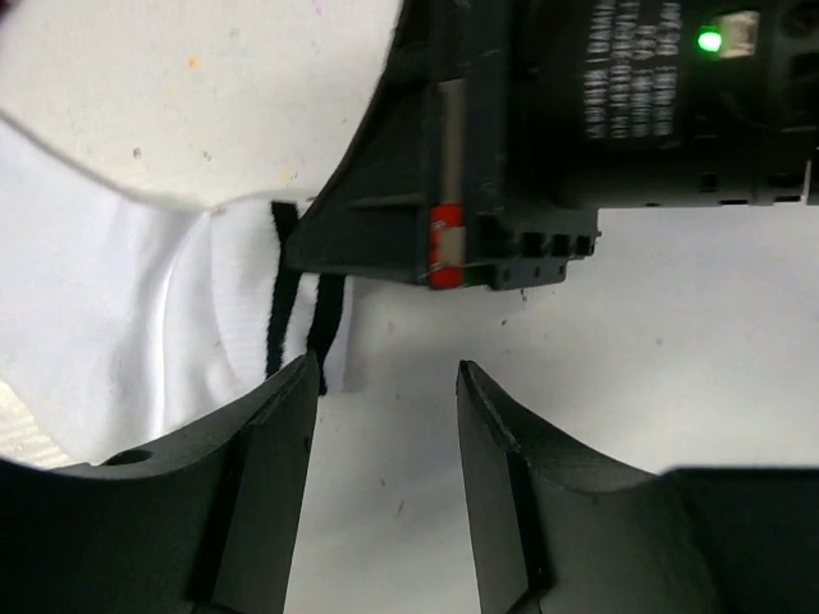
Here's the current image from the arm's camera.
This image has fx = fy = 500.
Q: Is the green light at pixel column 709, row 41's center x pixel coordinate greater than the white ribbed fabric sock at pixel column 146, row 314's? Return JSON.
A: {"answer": "yes"}
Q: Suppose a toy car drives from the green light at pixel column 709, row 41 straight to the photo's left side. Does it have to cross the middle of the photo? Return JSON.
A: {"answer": "yes"}
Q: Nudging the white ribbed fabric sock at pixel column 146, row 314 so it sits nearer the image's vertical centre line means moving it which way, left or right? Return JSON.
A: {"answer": "right"}
